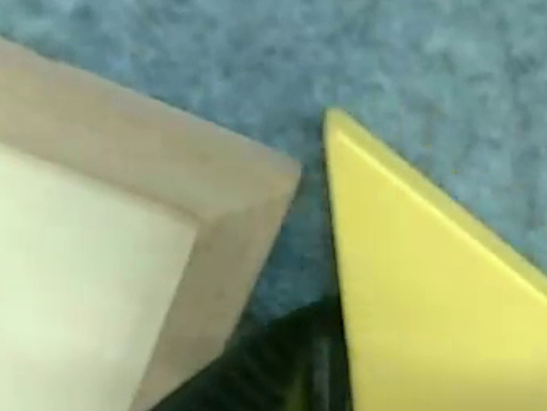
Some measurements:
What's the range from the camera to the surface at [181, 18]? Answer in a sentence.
From the lens, the surface at [181, 18] is about 3.9 inches away.
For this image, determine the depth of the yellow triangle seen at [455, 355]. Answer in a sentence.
The range from the camera to the yellow triangle seen at [455, 355] is 4.1 inches.
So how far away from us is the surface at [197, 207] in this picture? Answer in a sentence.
The surface at [197, 207] lies at roughly 4.0 inches from the camera.
